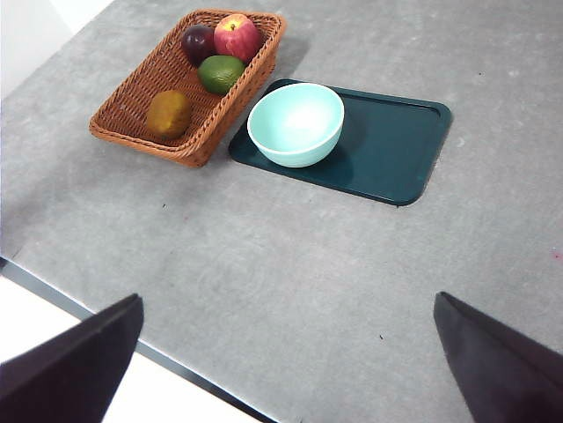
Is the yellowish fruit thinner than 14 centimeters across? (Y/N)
Y
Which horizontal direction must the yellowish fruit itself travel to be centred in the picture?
right
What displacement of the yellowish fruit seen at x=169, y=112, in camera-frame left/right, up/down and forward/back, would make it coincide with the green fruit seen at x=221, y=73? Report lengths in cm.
6.6 to the right, 6.2 up, 2.7 forward
